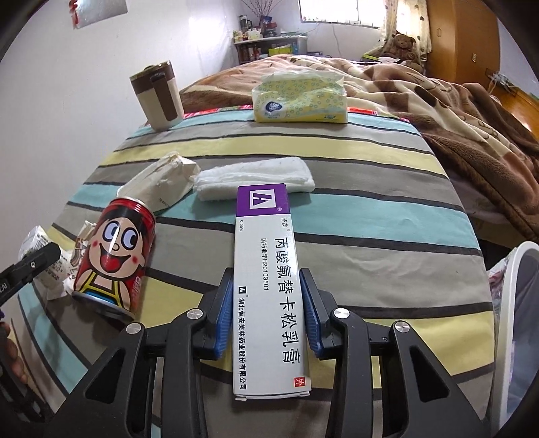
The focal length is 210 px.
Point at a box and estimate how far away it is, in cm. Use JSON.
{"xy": [270, 364], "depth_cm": 7.6}
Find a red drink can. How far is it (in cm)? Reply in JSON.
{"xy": [115, 259], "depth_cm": 10.6}
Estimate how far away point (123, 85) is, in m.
0.827
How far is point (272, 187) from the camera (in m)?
0.146
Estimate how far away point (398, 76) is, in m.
0.479
